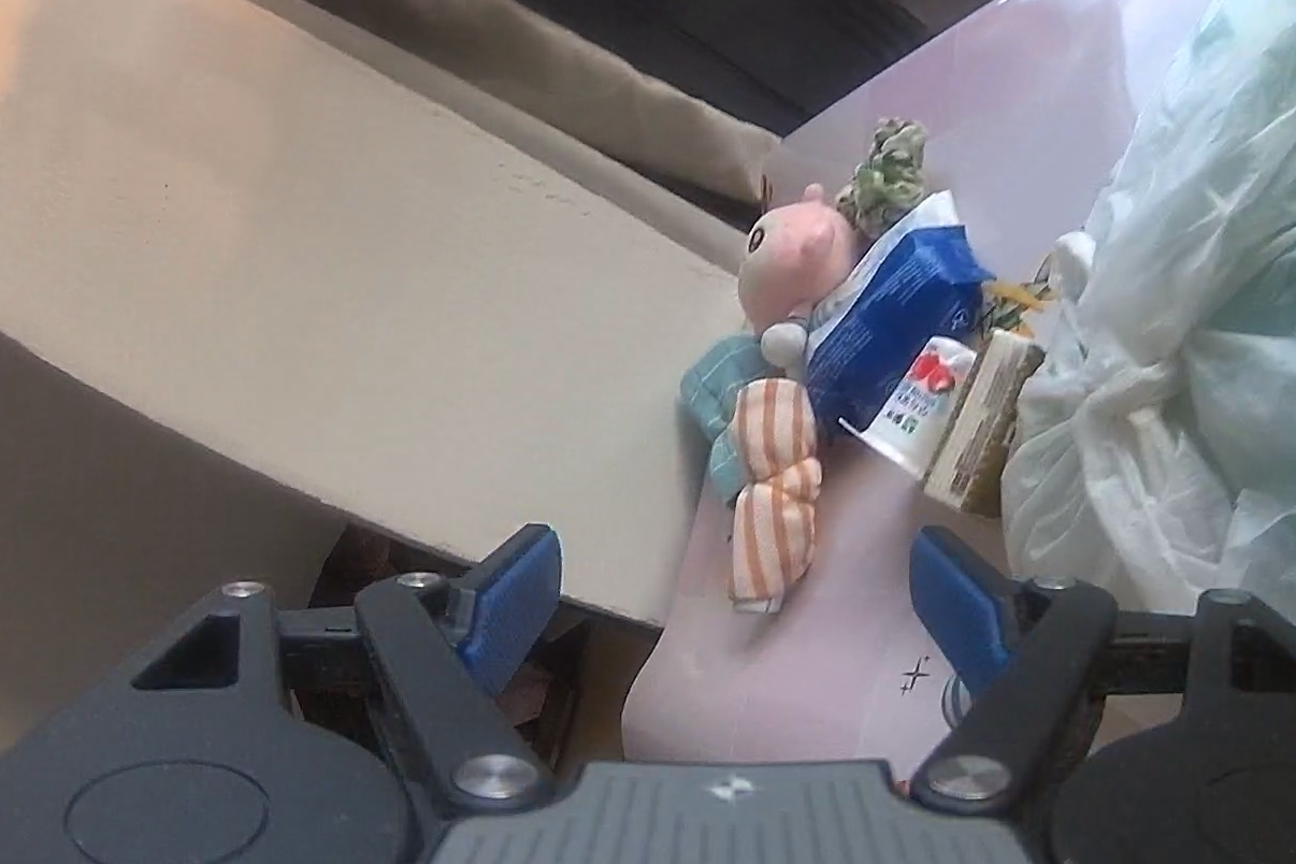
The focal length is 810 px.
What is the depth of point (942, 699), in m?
0.321
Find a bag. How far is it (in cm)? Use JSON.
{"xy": [1290, 392], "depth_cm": 17.5}
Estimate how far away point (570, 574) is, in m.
0.534
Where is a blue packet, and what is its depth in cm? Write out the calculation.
Position in the image: (920, 281)
Opposite edges: (808, 389), (969, 247)
Size in the image = √((969 − 808)² + (389 − 247)²) = 215 px
True size ≈ 12.2 cm
Depth = focal length × true size / size in the image = 810 × 12.2 / 215 = 46.0 cm
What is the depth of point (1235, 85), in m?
0.200
